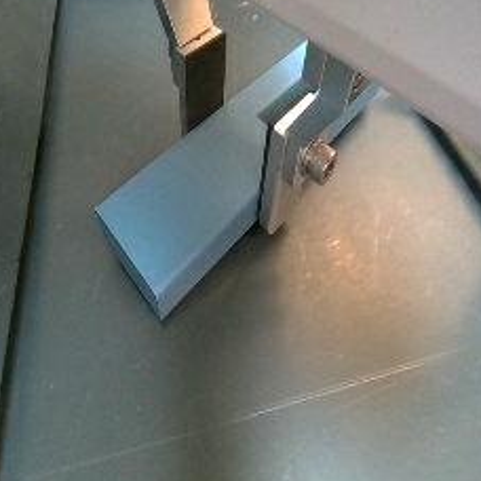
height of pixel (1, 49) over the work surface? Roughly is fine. About 25 mm.
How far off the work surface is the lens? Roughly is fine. About 117 mm.
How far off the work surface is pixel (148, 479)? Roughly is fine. About 0 mm.
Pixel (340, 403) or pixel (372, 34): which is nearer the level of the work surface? Pixel (340, 403).
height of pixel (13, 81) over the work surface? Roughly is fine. About 18 mm.
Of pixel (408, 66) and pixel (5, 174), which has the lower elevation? Pixel (5, 174).
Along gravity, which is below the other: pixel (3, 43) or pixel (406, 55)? Pixel (3, 43).
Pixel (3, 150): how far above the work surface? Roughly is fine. About 17 mm.
